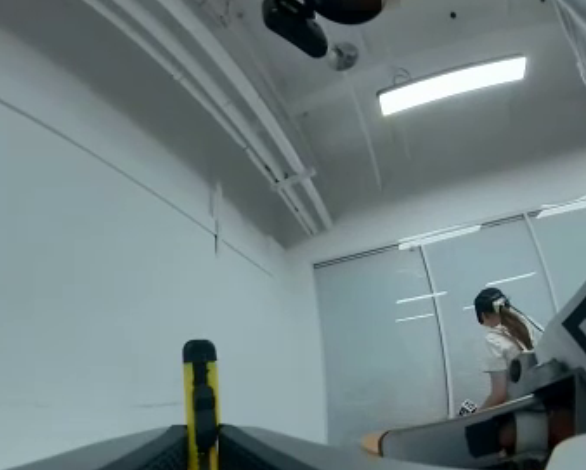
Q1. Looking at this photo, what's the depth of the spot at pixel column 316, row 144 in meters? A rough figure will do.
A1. Roughly 3.1 metres from the viewpoint.

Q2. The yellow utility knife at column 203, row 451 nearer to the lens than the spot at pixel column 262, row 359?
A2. yes

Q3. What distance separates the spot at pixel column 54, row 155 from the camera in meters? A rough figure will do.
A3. It's about 0.8 metres away.

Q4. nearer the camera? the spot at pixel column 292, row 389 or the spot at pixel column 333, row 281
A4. The spot at pixel column 292, row 389 is nearer.

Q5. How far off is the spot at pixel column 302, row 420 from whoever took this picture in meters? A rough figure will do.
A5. Close to 2.2 metres.

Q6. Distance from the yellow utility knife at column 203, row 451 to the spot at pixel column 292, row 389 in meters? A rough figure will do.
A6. Somewhere around 2.6 metres.

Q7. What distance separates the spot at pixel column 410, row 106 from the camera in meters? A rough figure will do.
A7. Close to 1.9 metres.

